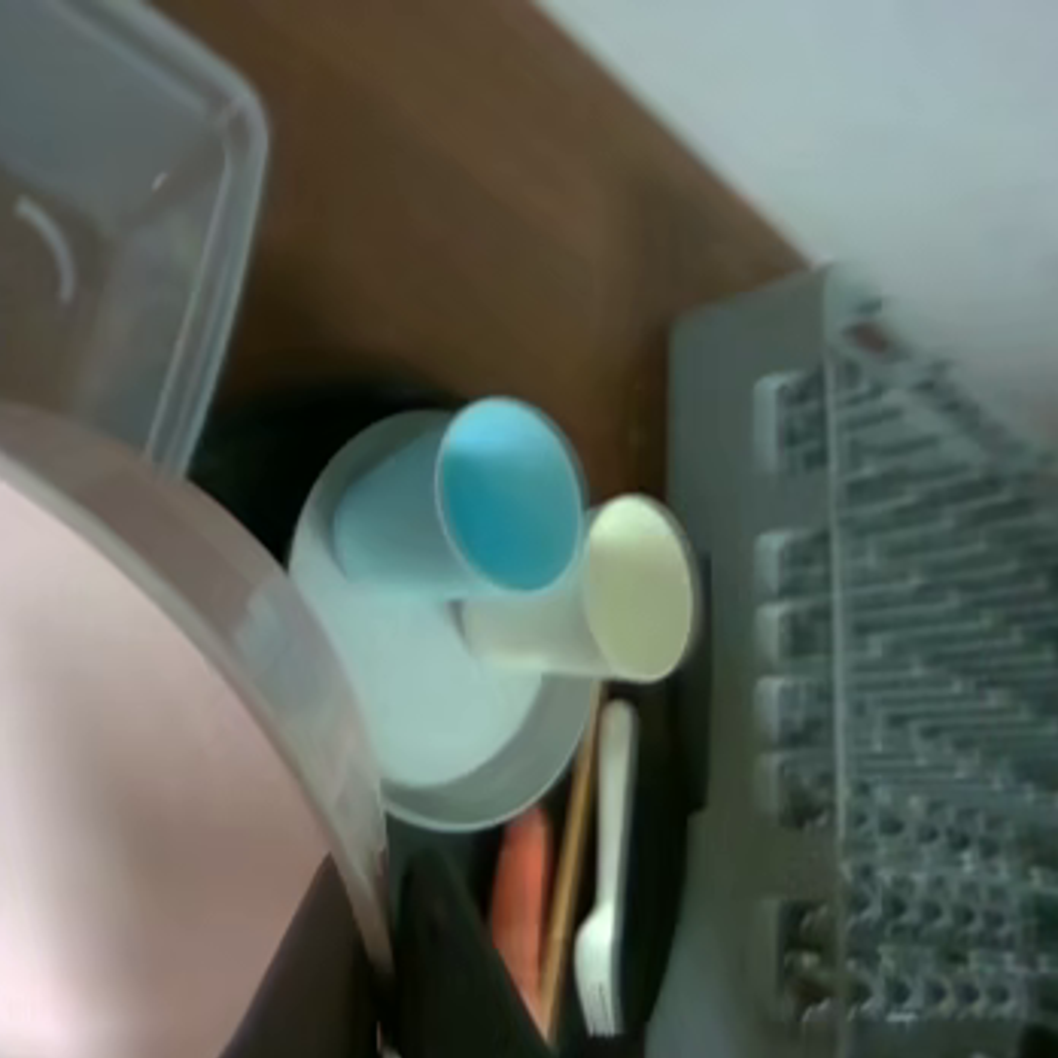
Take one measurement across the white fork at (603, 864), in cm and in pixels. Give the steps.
Physical size ≈ 15.9 cm
Opposite edges: (596, 1035), (610, 704)
Apparent size = √((610 − 596)² + (1035 − 704)²) = 331 px
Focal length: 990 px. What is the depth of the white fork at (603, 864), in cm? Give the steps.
Depth = focal length × physical size ÷ apparent size = 990 × 15.9 ÷ 331 = 47.6 cm
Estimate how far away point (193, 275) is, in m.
0.32
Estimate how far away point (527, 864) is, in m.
0.46
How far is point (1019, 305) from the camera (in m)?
0.77
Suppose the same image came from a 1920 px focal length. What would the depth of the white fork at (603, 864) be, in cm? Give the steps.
Depth = focal length × physical size ÷ apparent size = 1920 × 15.9 ÷ 331 = 92.2 cm
